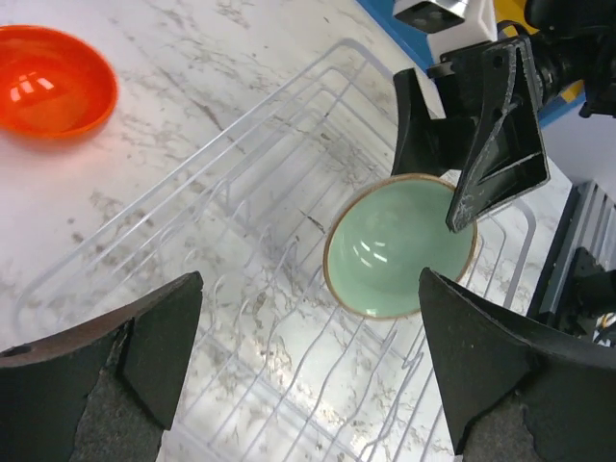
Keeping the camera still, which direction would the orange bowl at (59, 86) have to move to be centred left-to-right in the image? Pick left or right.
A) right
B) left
A
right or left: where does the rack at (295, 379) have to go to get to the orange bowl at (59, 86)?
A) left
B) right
A
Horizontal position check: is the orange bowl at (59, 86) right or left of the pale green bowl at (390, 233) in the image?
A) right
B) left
B
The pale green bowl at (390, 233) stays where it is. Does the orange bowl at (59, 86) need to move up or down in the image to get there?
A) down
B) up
A
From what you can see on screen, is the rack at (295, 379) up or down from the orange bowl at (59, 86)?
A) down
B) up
A
